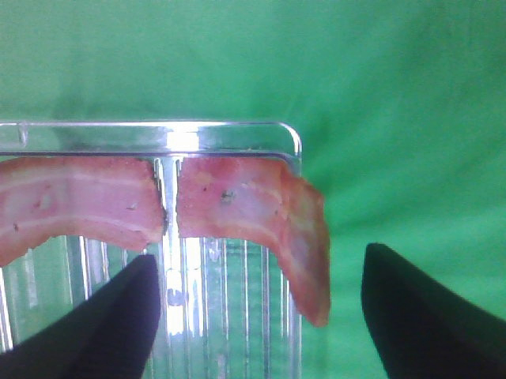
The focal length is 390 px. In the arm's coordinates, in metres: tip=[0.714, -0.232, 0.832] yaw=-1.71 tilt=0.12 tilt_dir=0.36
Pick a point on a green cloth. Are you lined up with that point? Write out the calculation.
Green cloth: at (389, 87)
Where the gripper would land: (259, 197)
Gap right in the picture ≈ 0.061 m
Gap up in the picture ≈ 0.055 m
Picture right, in the arm's axes = (cos(yaw), sin(yaw)) = (cos(-1.71), sin(-1.71)) = (-0.139, -0.990)
Picture up, in the arm's axes = (-sin(yaw), cos(yaw)) = (0.990, -0.139)
Move = gap right · picture right + gap up · picture up = 0.061 · (-0.139, -0.990) + 0.055 · (0.990, -0.139) = (0.046, -0.068) m
Goal = tip + move = (0.714, -0.232) + (0.046, -0.068) = (0.760, -0.300) m
Distance to move = √(0.046² + (-0.068)²) = 0.082 m
Lined up (within 0.02 m)? 0.082 ≥ 0.02, so no
